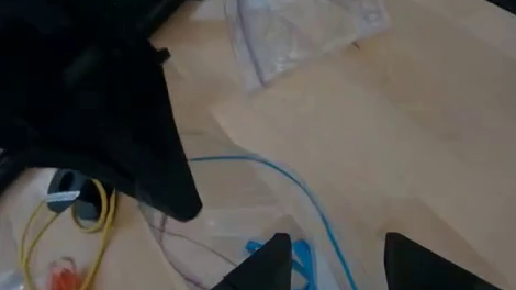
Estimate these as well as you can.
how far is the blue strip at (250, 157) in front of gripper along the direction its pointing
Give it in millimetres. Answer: 235
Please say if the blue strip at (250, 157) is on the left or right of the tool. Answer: left
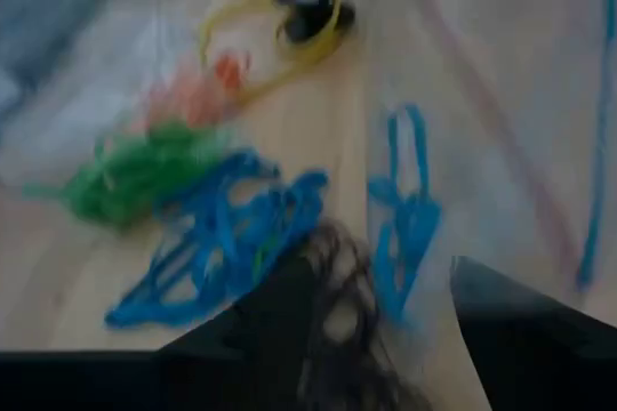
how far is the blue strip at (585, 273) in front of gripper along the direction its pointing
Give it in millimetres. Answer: 68
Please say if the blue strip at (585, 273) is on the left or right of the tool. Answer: right
